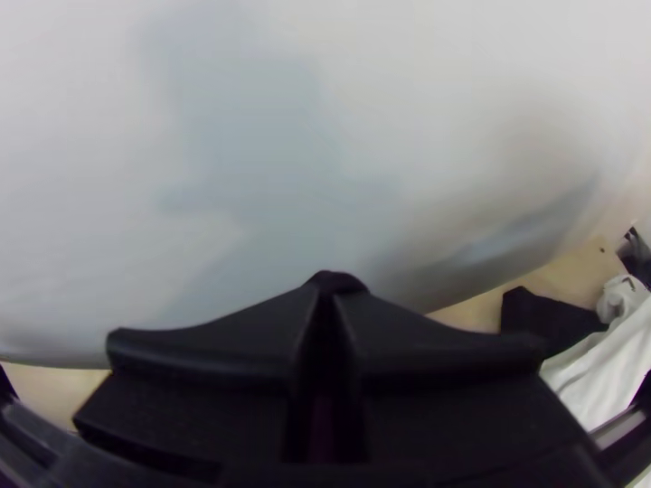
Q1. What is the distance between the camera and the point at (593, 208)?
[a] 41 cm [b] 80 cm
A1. [a] 41 cm

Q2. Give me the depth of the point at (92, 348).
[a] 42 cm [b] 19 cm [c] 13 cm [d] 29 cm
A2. [d] 29 cm

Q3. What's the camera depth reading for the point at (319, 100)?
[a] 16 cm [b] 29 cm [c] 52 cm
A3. [a] 16 cm

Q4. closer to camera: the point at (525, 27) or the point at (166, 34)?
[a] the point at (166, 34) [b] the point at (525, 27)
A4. [a] the point at (166, 34)

